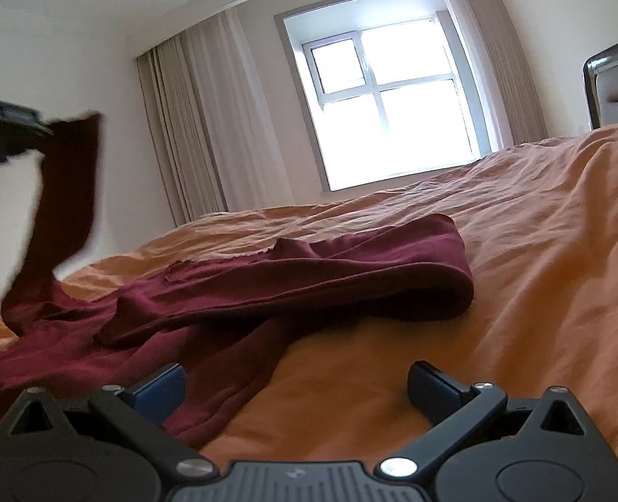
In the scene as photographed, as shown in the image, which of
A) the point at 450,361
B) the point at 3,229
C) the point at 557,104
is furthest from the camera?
the point at 557,104

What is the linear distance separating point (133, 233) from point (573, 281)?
2.763 metres

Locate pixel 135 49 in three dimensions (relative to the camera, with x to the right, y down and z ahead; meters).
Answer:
(-1.606, -1.974, 2.594)

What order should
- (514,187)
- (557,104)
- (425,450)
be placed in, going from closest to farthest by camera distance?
1. (425,450)
2. (514,187)
3. (557,104)

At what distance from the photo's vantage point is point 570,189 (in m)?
0.325

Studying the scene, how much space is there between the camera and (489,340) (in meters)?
0.136

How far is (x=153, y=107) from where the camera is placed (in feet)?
9.206

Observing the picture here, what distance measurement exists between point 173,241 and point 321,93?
3.048 metres

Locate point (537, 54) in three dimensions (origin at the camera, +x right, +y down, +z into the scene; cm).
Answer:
(164.2, -146.2, 179.1)

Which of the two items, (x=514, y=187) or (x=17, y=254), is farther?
(x=17, y=254)

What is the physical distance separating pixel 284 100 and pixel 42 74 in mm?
1939

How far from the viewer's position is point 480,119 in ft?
8.936

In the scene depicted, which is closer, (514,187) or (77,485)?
(77,485)

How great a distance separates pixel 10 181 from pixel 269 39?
2.286 m

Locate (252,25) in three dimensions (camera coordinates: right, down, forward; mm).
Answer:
(-473, -2018, 2567)

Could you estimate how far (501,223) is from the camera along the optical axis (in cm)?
30.0

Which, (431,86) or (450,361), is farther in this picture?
(431,86)

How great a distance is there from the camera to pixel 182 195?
294.0 centimetres

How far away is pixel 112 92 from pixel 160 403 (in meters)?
3.138

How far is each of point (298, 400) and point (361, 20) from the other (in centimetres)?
357.2

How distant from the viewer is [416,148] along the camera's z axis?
311.0 cm

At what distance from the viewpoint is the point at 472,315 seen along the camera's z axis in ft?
0.540

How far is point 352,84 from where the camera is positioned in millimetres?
3201
